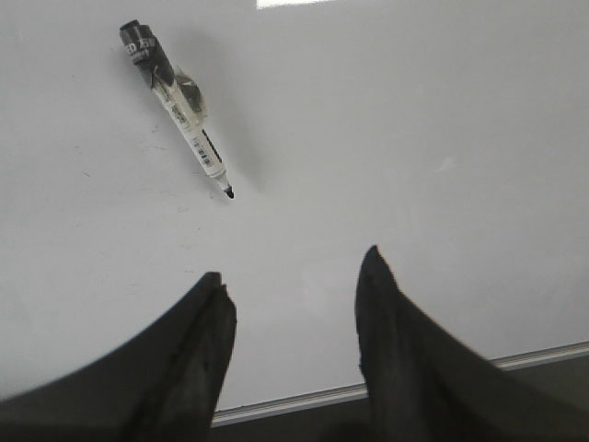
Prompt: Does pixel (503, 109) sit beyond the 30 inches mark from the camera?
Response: no

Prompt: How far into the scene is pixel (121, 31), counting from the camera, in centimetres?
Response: Somewhere near 28.1 centimetres.

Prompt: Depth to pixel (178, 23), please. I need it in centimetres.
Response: Approximately 30.7 centimetres.

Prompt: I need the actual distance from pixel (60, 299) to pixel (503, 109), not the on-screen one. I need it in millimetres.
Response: roughly 385 millimetres

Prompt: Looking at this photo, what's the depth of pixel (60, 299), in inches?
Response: It's about 14.7 inches away.

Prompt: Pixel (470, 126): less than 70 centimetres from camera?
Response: yes

